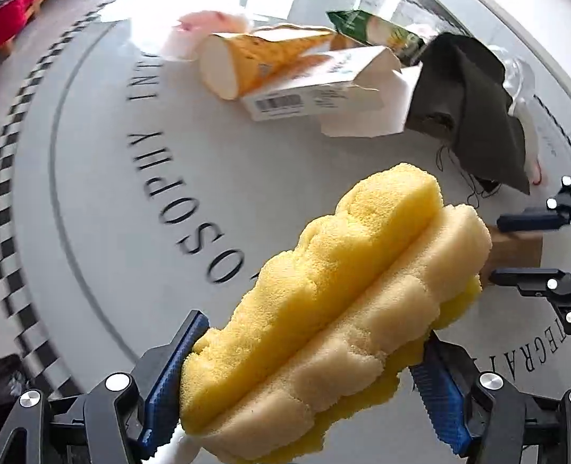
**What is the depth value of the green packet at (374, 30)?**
263 millimetres

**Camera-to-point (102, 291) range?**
161 millimetres

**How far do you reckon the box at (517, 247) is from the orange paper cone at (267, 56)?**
231 millimetres

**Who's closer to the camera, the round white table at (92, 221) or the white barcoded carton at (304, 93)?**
The round white table

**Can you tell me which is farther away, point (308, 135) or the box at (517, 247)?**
Point (308, 135)

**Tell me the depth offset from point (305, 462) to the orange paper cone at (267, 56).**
79 millimetres

